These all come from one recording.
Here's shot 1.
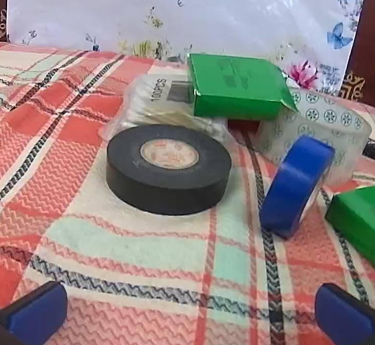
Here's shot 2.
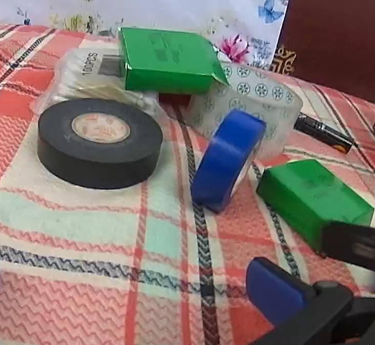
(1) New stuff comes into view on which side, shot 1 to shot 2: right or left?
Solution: right
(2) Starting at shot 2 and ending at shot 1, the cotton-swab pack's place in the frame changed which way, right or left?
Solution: right
